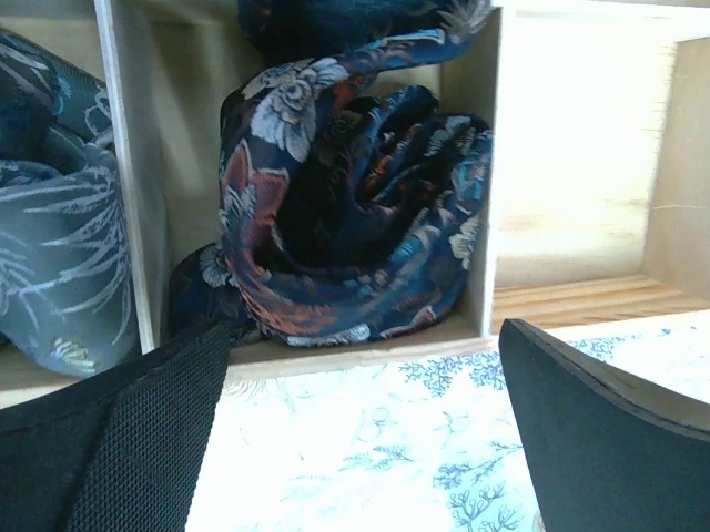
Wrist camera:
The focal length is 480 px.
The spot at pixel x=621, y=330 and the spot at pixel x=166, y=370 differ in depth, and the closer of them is the spot at pixel x=166, y=370.
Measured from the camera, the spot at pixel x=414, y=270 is 153 millimeters away.
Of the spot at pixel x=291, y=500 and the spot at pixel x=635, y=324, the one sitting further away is the spot at pixel x=291, y=500.
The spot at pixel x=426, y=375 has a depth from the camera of 228 millimeters.
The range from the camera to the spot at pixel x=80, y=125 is 163 millimeters.
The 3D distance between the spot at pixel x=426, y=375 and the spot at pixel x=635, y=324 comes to 93 millimeters.
